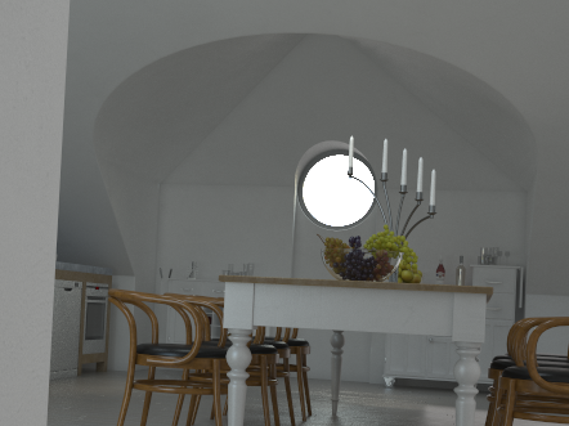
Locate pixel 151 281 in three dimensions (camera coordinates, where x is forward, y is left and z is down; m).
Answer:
(11.32, 1.33, 0.68)

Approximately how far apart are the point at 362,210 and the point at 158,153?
35726 millimetres

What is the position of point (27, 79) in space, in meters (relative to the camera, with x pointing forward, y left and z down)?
(2.08, 0.47, -0.25)

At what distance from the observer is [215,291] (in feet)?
35.1

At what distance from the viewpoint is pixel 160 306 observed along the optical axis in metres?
11.4

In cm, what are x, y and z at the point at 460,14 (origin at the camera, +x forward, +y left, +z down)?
(800, -118, -134)

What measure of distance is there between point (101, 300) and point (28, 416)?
26.8ft

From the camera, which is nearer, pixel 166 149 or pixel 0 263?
pixel 0 263

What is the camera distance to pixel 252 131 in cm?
1093

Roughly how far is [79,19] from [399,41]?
2.35 m

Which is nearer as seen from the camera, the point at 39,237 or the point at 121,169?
the point at 39,237

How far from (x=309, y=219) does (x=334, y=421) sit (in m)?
4.57

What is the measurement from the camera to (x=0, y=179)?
197 cm

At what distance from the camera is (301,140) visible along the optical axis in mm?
10923

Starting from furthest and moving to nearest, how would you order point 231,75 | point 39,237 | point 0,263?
point 231,75
point 39,237
point 0,263

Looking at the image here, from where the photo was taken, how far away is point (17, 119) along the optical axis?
2037 millimetres

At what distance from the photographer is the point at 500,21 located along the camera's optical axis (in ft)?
26.3

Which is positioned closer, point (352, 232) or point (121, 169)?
point (121, 169)

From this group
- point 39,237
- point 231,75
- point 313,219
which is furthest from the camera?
point 313,219

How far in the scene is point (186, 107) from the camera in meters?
10.1

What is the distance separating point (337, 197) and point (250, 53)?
37198mm

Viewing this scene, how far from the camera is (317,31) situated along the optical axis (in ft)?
27.1

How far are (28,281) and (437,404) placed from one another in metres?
7.09
